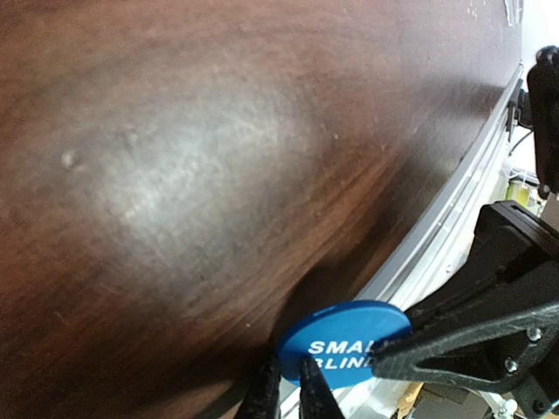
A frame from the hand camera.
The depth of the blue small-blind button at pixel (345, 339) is 8.8 cm.
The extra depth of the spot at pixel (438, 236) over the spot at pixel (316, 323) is 11.3 cm.
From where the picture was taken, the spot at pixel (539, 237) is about 9.6 cm away.
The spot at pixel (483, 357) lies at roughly 10.1 cm from the camera.
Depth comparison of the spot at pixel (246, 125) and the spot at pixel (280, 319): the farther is the spot at pixel (280, 319).
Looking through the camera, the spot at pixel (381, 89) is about 8.6 cm away.
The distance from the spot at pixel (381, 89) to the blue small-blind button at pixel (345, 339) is 8.2 cm.
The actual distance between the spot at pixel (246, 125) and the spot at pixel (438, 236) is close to 18.6 cm.
